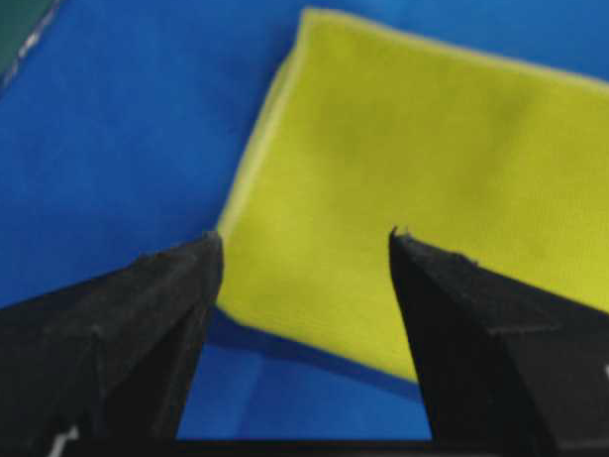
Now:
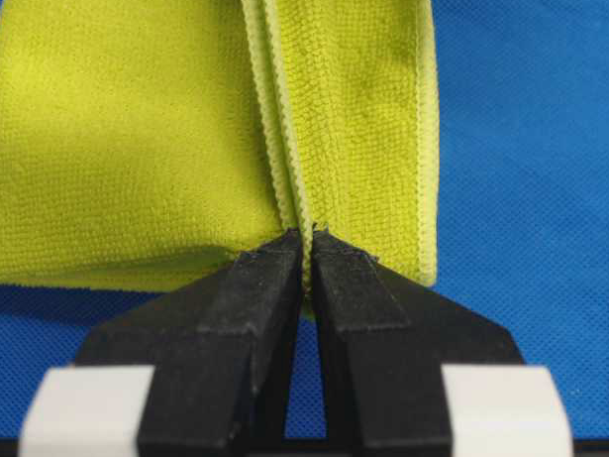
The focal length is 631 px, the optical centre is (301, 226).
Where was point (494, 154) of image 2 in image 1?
out of view
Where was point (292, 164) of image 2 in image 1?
out of view
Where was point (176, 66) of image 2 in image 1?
out of view
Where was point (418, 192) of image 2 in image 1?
out of view
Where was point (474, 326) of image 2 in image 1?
on the gripper
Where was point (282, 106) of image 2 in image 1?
out of view
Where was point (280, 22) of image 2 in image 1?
out of view
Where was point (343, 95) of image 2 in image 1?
out of view
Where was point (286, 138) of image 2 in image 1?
out of view
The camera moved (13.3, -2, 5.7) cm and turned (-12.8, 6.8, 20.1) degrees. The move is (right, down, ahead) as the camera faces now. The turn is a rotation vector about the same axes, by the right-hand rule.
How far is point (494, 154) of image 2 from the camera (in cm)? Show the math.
Match in image 1: out of view, so can't triangulate
Depth by eye ≈ 15.9 cm
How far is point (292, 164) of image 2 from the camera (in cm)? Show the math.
Match in image 1: out of view, so can't triangulate
Depth by eye ≈ 15.1 cm
